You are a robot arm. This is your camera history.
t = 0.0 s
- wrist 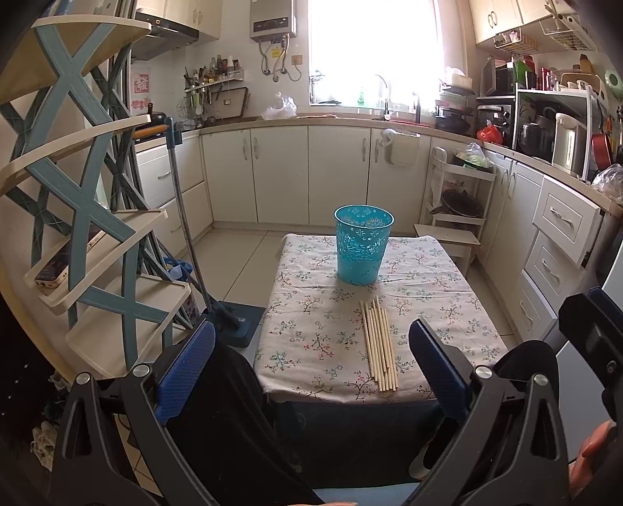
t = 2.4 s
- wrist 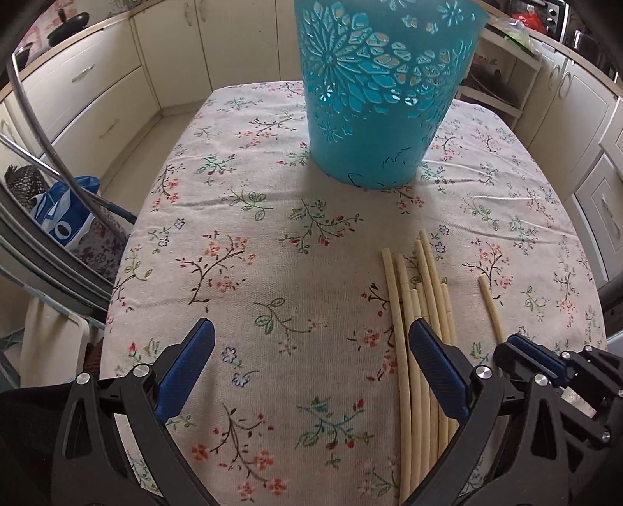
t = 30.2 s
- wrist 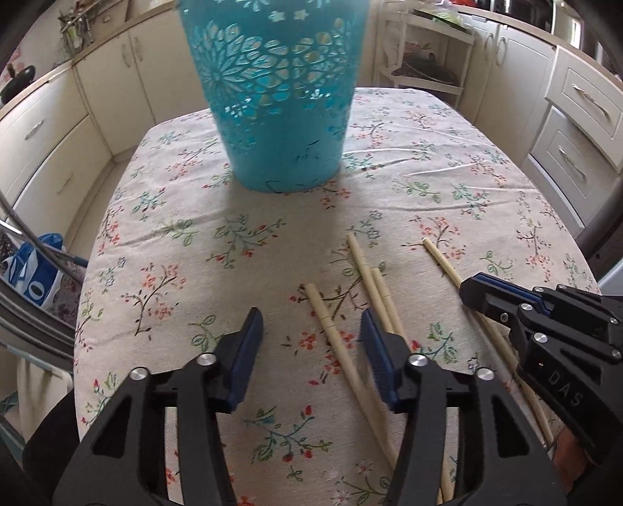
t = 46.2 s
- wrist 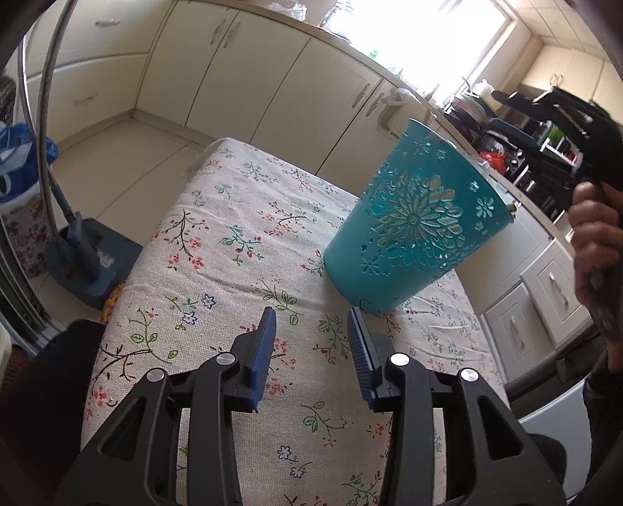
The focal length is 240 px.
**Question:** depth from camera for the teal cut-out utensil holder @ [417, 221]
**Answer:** Its depth is about 16.2cm.

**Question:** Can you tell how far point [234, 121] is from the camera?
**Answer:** Maybe 100.8cm.

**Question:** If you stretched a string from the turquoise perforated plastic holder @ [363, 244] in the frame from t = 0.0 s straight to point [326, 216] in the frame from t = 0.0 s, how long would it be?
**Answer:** About 112.7cm apart.

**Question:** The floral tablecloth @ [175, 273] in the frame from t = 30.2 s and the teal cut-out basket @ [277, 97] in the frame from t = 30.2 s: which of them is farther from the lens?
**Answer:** The floral tablecloth lies farther out.

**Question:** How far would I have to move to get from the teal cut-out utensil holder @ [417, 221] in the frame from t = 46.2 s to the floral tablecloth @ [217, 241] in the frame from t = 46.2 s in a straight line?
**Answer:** Estimated: 15.4cm.

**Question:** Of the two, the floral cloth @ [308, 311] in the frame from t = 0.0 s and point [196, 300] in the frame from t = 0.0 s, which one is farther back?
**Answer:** It would be point [196, 300] in the frame from t = 0.0 s.

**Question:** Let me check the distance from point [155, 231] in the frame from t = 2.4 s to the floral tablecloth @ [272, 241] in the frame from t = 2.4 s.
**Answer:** Estimated: 9.7cm.

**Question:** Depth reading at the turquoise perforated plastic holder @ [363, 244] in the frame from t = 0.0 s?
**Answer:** It's about 49.7cm away.

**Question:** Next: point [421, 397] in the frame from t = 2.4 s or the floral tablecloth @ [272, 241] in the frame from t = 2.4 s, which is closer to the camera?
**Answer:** It's point [421, 397] in the frame from t = 2.4 s.

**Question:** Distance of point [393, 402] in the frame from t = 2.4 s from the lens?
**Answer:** 10.7cm or so.

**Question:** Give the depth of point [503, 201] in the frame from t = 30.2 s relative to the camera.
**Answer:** Roughly 18.4cm from the viewpoint.

